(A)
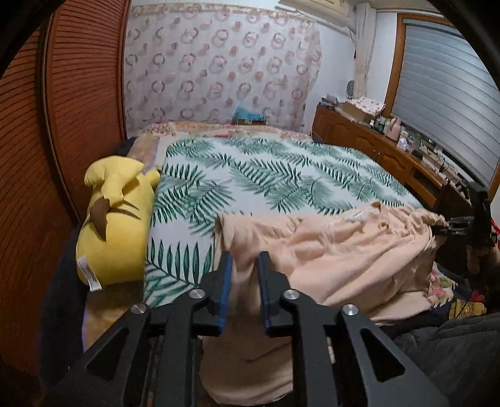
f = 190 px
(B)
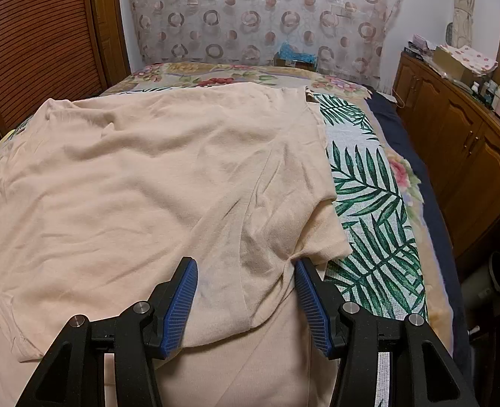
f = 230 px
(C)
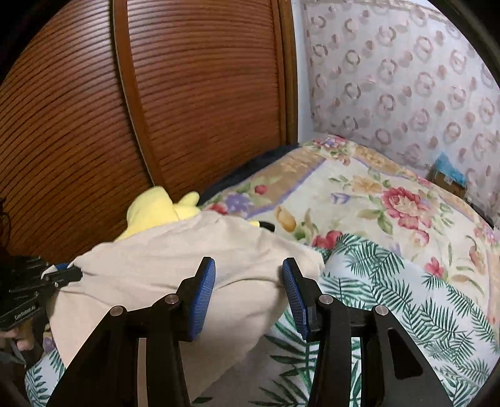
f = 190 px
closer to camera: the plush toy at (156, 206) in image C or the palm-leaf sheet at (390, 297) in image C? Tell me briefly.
The palm-leaf sheet is nearer.
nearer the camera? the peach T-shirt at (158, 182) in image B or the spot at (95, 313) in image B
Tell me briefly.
The spot at (95, 313) in image B is closest.
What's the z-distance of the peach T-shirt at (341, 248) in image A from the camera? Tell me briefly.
It's roughly 0.23 metres from the lens.
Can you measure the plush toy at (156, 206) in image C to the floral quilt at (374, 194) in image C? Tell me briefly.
Roughly 0.76 metres in a straight line.
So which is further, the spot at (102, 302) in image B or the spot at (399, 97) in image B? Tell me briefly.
The spot at (399, 97) in image B is further away.
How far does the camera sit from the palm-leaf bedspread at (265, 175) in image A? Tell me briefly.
About 0.38 metres from the camera.
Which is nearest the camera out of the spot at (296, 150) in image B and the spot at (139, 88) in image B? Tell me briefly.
The spot at (296, 150) in image B.
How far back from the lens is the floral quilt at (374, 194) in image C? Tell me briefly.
Approximately 0.67 metres.
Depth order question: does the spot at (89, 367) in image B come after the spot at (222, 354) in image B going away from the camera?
Nope
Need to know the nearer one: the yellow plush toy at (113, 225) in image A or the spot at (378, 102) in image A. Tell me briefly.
Looks like the yellow plush toy at (113, 225) in image A.
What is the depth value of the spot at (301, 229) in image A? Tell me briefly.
Somewhere near 0.23 metres.
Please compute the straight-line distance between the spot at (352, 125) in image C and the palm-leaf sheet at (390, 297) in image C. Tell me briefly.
roughly 1.67 metres
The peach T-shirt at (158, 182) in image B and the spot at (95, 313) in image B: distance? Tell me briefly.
The distance is about 0.12 metres.
